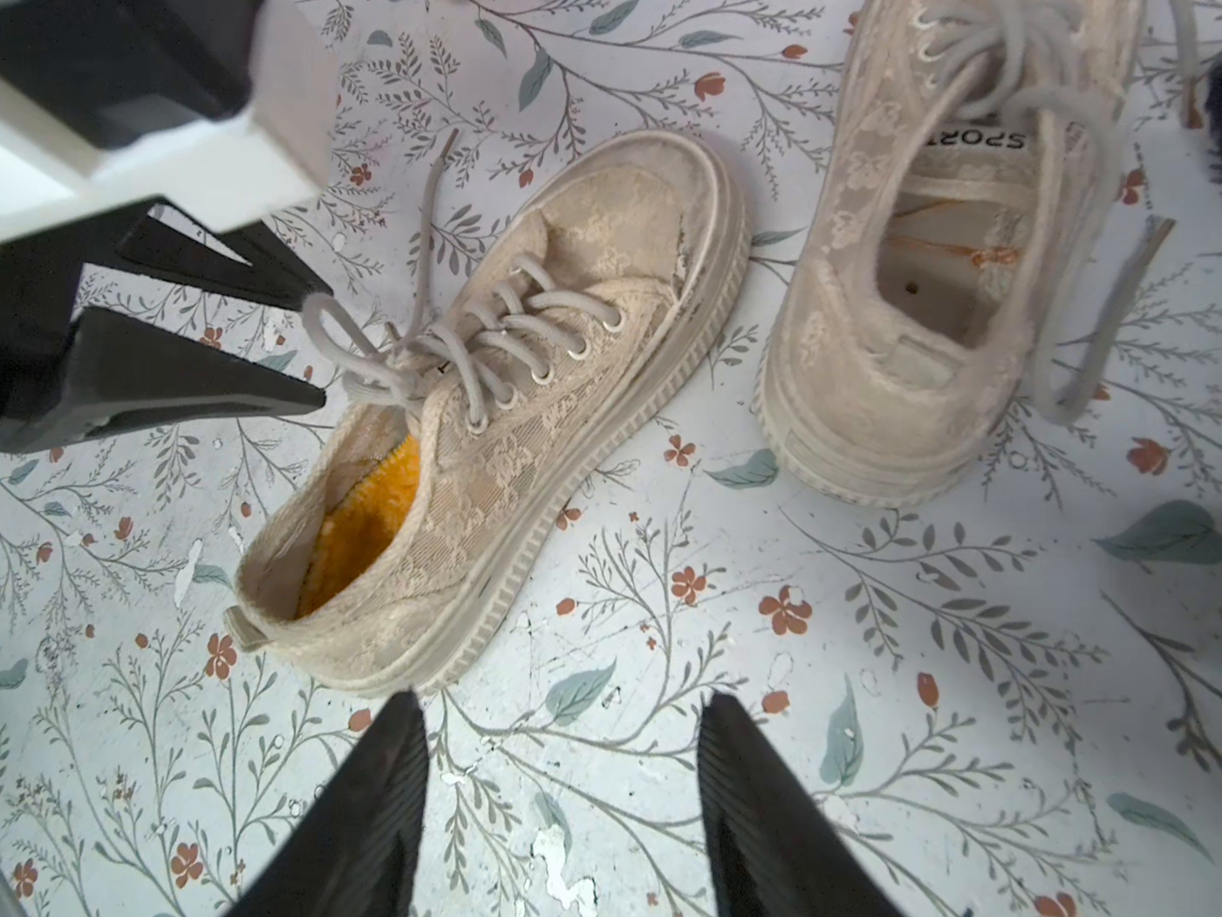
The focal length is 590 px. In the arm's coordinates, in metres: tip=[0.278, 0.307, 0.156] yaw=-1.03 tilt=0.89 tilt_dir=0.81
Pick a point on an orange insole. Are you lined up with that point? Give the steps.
Orange insole: at (361, 518)
Going straight down, the gripper lands at: (680, 686)
Gap right in the picture: about -0.108 m
Gap up in the picture: about 0.053 m
Picture right, in the arm's axes = (cos(yaw), sin(yaw)) = (cos(-1.03), sin(-1.03)) = (0.515, -0.857)
Picture up, in the arm's axes = (-sin(yaw), cos(yaw)) = (0.857, 0.515)
Move = gap right * picture right + gap up * picture up = -0.108 * (0.515, -0.857) + 0.053 * (0.857, 0.515) = (-0.010, 0.120) m
Target = tip + move = (0.278, 0.307) + (-0.010, 0.120) = (0.268, 0.427) m
Distance to move = sqrt((-0.010)^2 + 0.120^2) = 0.120 m
Lined up (within 0.02 m)? 0.120 >= 0.02, so no
